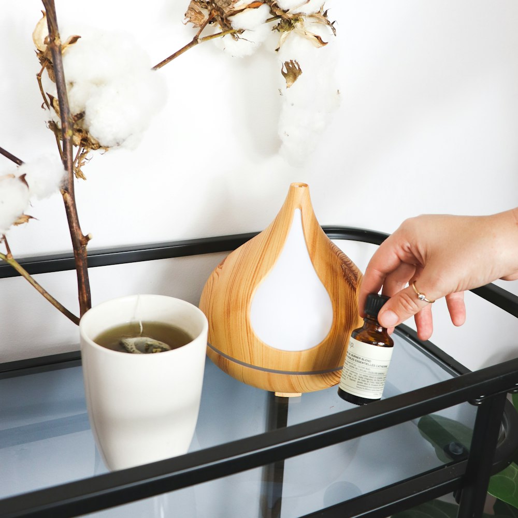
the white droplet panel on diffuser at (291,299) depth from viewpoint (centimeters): 55.4
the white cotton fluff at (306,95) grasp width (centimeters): 4.4
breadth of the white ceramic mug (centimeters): 7.1
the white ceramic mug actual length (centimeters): 10.2
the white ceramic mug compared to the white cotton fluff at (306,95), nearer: white ceramic mug
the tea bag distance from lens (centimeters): 50.8
